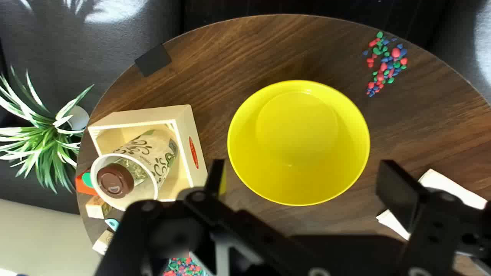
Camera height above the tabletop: 38.4 cm
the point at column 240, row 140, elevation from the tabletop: 4.3 cm
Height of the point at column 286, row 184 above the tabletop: 3.8 cm
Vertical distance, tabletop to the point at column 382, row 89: 0.0 cm
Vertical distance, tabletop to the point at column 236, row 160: 6.0 cm
